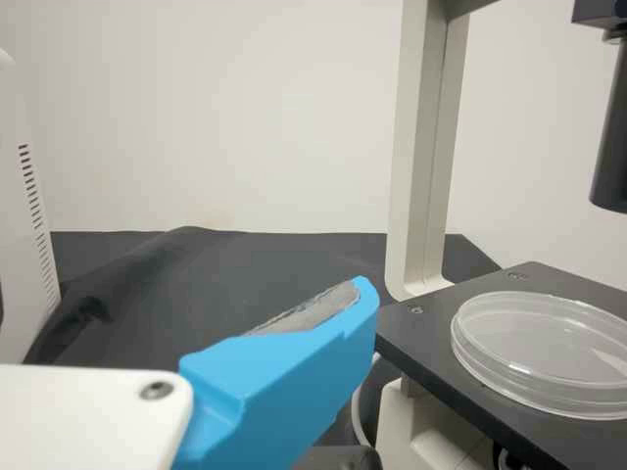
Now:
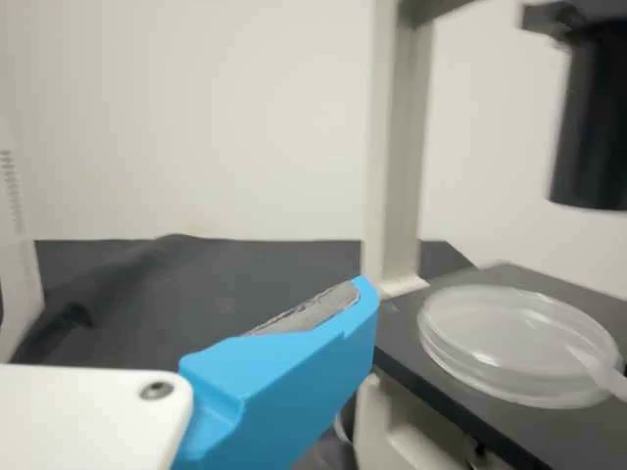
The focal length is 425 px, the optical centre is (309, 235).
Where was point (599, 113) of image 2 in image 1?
out of view
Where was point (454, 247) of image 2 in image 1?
[469, 240]
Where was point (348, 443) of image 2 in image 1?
[372, 449]
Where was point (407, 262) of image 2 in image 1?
[432, 262]
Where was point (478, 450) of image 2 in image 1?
[510, 462]
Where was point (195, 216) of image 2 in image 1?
[209, 209]
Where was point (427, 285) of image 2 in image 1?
[451, 284]
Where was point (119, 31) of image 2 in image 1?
[134, 22]
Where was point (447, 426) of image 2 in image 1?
[473, 433]
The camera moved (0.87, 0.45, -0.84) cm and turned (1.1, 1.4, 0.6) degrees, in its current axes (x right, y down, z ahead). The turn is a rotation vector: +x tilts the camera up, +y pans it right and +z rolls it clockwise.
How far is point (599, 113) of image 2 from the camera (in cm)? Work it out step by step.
Same point in image 1: out of view, so can't triangulate
Estimated depth ≈ 18.9 cm
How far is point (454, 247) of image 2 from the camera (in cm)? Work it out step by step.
Same point in image 1: (469, 240)
Lens distortion: small
With the camera's turn undone = (469, 240) rotated by (-1.1, -1.4, -0.6) degrees = (457, 246)
Disparity in x = 457 - 454 = 3 px, too small to triangulate
Estimated depth ≈ 96.5 cm
